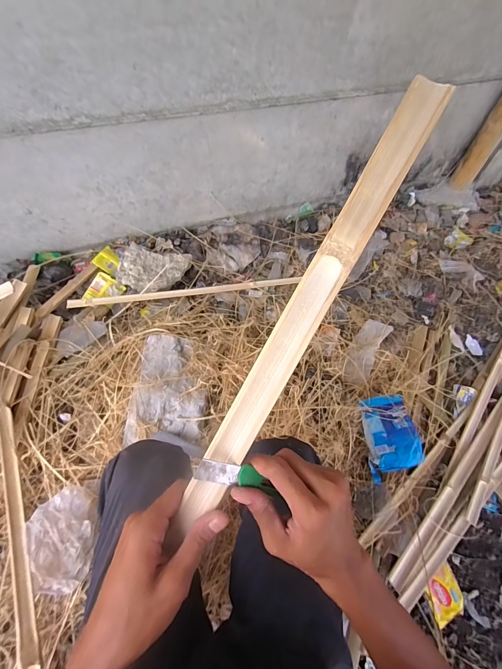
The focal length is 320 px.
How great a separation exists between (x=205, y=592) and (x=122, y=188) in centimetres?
112.1

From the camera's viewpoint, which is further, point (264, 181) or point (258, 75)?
point (264, 181)

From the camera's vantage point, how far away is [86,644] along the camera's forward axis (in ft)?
0.809

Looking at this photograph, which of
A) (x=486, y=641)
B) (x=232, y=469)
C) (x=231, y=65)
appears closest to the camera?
(x=232, y=469)

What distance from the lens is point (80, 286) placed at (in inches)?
42.52

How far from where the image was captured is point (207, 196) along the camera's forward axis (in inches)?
46.06

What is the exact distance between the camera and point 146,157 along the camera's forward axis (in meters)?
0.987

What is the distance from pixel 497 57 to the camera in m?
1.106

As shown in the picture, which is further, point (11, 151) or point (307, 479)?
point (11, 151)

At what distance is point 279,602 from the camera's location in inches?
16.33

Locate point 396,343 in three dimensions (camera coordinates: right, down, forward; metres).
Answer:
(0.476, 0.031, 1.058)

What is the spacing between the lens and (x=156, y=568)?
0.870 feet

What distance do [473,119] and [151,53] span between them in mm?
1266

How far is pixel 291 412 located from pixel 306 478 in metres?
0.531

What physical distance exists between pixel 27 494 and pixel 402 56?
5.202 ft

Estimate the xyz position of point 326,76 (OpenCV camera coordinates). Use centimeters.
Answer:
(22.7, -77.8, 97.4)

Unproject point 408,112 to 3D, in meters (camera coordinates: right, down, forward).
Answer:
(0.129, -0.181, 0.264)

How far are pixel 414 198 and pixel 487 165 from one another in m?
0.335

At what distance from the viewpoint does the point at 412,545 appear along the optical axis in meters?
0.702

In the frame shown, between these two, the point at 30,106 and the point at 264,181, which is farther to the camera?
the point at 264,181

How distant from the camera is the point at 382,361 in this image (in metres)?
0.992

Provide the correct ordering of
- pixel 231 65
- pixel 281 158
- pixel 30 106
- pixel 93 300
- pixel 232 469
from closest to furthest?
pixel 232 469
pixel 30 106
pixel 231 65
pixel 93 300
pixel 281 158

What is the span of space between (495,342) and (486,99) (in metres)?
0.946
